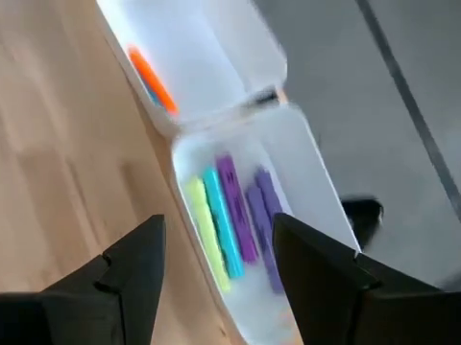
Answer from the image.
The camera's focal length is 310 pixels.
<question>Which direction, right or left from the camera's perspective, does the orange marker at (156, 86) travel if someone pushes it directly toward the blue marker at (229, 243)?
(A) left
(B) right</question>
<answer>B</answer>
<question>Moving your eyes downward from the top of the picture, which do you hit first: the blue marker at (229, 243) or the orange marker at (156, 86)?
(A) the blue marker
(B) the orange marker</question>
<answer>B</answer>
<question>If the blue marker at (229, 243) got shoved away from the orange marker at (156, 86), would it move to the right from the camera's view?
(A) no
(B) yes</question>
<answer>B</answer>
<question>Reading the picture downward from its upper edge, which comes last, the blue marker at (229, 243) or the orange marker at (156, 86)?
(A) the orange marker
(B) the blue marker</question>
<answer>B</answer>
